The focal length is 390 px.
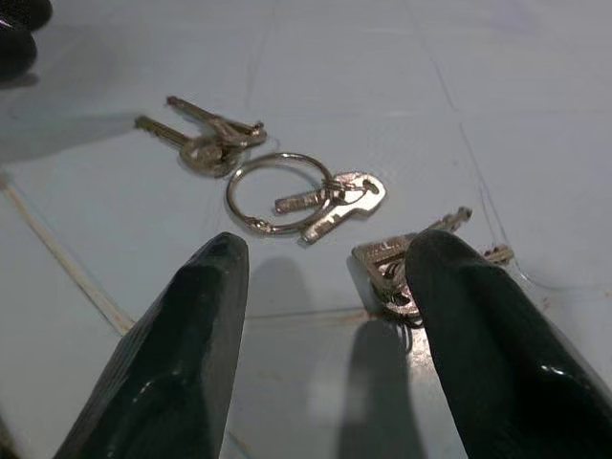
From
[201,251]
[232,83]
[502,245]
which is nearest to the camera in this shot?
[201,251]

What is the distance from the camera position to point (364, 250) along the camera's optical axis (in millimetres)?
131

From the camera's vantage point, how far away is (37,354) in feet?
0.35

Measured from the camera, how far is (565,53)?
0.24m

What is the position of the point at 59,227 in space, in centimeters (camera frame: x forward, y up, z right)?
(14.0, -0.1, -9.0)

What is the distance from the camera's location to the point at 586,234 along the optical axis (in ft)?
0.48

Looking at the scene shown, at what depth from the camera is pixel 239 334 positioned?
0.289 ft

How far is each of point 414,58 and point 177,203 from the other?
0.16 metres

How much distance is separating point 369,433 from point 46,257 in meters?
0.12

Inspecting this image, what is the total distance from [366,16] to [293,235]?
0.19 metres

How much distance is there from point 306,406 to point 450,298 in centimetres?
4.9

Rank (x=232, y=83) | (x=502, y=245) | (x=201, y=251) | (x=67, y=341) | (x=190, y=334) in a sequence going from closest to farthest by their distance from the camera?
(x=190, y=334), (x=201, y=251), (x=67, y=341), (x=502, y=245), (x=232, y=83)

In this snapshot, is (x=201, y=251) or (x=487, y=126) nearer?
(x=201, y=251)

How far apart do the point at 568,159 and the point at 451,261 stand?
0.434 ft

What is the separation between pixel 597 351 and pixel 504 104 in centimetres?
13.0

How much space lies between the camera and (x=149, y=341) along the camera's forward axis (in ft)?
0.20

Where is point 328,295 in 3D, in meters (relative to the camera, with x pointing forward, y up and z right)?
(0.125, -0.023, 0.007)

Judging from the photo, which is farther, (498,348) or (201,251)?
(201,251)

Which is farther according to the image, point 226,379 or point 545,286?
point 545,286

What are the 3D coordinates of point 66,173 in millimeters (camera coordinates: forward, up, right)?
(160, 21, -99)

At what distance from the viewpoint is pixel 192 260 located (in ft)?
0.27

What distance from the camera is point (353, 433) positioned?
0.10 m

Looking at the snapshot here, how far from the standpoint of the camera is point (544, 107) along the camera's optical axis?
0.652 ft
